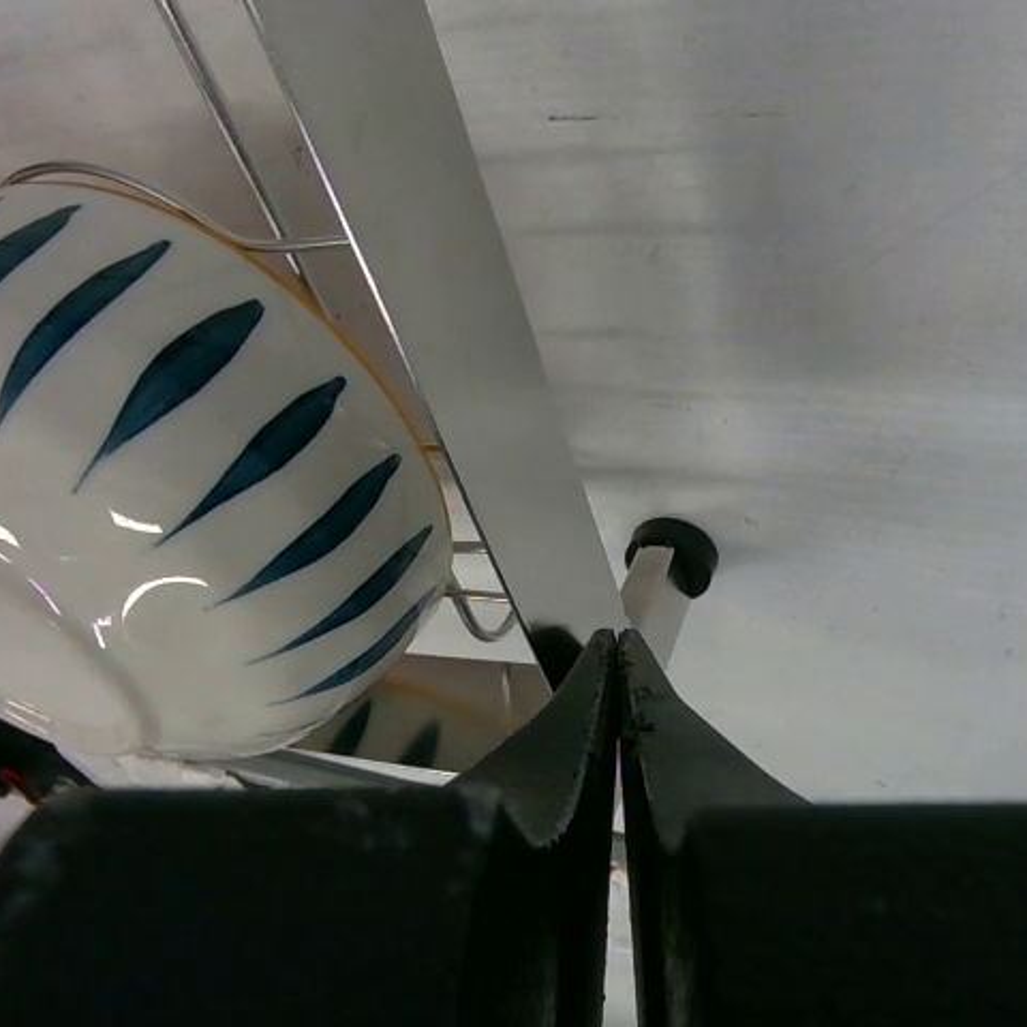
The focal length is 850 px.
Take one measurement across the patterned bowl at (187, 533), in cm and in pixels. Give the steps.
True size ≈ 8.7 cm
Opposite edges: (187, 223), (187, 754)
Size in the image = 754 - 223 = 531 px
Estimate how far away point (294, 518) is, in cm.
12.9
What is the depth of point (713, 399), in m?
0.18
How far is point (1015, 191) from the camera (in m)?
0.14
